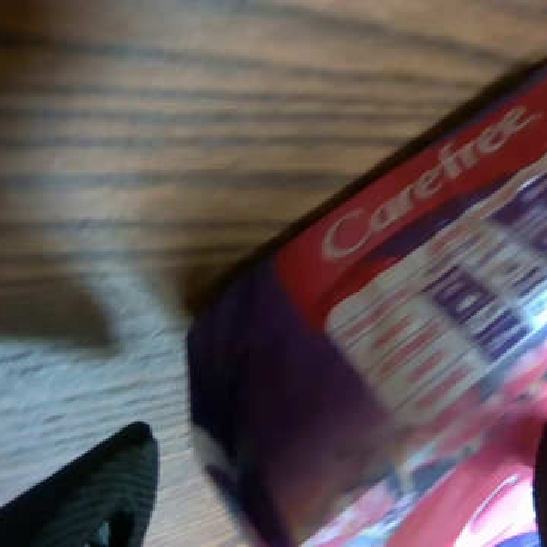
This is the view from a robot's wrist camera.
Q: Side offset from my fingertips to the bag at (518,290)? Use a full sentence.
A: With respect to the gripper tips, the lateral displacement of the bag at (518,290) is 31 mm right.
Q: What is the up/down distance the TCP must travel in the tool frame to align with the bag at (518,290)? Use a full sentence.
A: In the wrist view, the vertical jog that puts the tool tip in line with the bag at (518,290) is 34 mm up.
